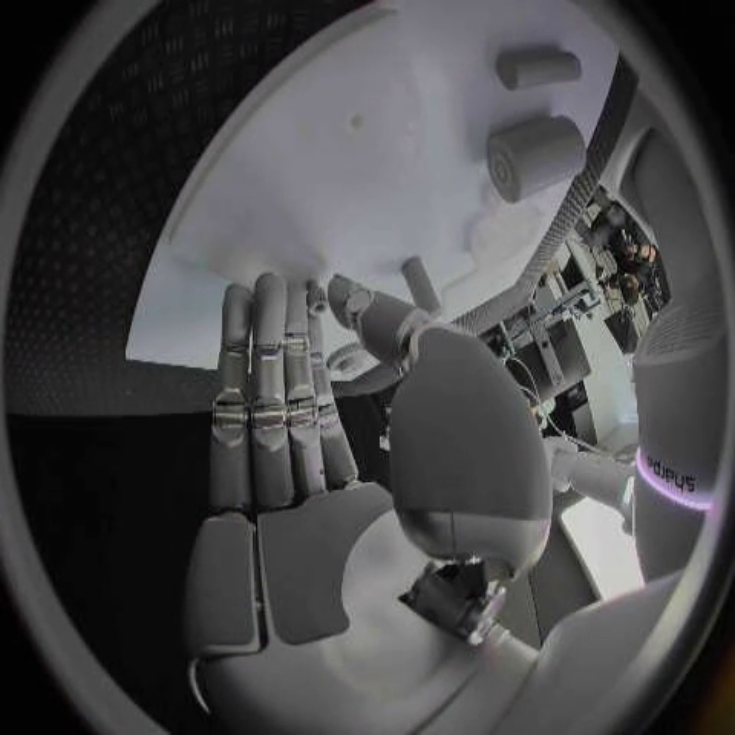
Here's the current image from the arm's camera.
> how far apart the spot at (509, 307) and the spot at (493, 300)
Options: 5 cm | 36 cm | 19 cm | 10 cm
19 cm
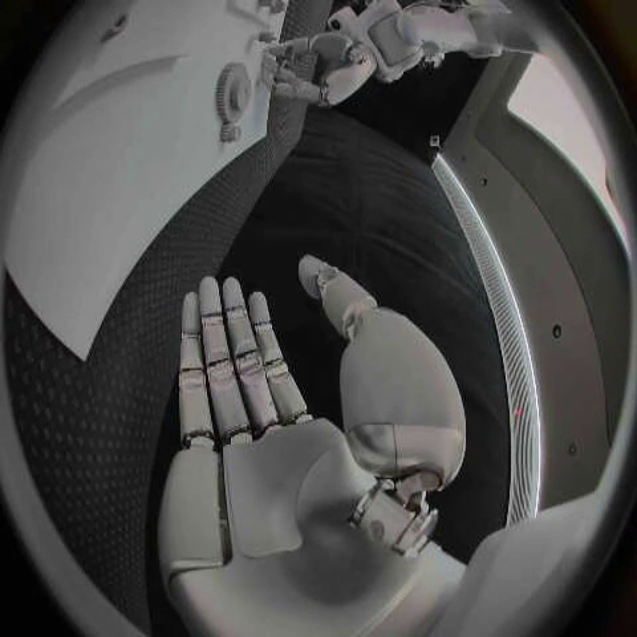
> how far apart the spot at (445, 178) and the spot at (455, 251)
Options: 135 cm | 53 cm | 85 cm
135 cm
